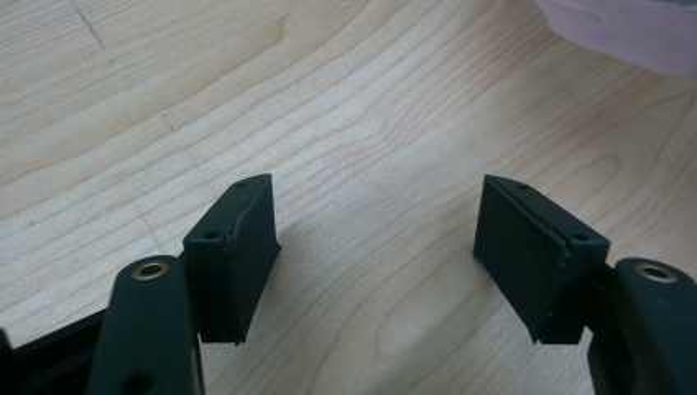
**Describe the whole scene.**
Two black gripper fingers reach in from the bottom of the view, open with nothing between them. Below them is a pale wooden surface with visible grain and a few dark marks. Part of a light purple or pinkish object shows in the top right corner.

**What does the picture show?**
A robot gripper's two black fingers are held open over a light wooden surface, with part of a pale purple object at the top right.

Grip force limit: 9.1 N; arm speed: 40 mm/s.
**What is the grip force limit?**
The grip force limit is 9.1 N.

**What's the camera depth reading for point (424,99)? A rough figure will do.**
13 cm

